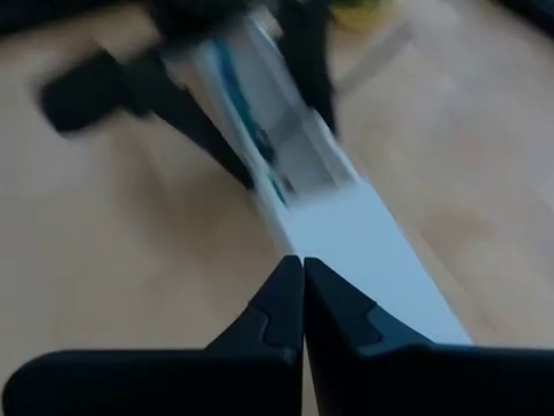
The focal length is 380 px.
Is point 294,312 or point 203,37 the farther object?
point 203,37

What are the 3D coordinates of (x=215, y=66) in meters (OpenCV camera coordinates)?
(-0.033, -0.075, 0.198)

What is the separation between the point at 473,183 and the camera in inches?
9.83

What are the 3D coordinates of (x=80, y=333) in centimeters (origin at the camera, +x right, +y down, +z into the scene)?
(-10.8, 6.8, 19.8)

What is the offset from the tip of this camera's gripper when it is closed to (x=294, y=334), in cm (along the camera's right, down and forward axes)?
(-0.3, 0.2, -4.6)

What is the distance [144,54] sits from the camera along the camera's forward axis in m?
0.171

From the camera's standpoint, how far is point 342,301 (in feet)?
0.247

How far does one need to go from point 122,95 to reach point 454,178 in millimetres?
207

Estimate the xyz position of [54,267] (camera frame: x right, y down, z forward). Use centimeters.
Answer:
(-13.4, 3.6, 21.8)

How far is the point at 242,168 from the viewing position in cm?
21.0

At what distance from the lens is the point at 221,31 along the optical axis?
191 mm

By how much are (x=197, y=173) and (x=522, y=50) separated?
0.291 m

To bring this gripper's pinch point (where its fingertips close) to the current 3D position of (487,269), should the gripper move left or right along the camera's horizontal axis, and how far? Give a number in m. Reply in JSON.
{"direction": "right", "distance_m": 0.114}

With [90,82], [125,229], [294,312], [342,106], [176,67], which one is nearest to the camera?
[294,312]

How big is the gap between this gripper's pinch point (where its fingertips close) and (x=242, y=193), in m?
0.143

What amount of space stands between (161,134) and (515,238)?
0.243 metres

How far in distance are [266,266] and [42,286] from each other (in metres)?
0.132

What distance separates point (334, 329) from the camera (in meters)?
0.067

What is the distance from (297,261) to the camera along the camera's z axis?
100 millimetres

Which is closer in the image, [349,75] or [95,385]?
[95,385]

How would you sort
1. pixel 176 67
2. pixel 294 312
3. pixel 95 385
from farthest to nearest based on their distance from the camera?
1. pixel 176 67
2. pixel 294 312
3. pixel 95 385

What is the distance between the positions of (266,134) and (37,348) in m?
0.170

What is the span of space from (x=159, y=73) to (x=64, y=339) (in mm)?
149

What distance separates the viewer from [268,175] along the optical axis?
0.200 metres

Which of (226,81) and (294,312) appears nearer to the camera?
(294,312)

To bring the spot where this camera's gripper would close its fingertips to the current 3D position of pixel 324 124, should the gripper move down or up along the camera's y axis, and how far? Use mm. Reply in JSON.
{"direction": "up", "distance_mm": 67}

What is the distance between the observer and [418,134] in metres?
0.272
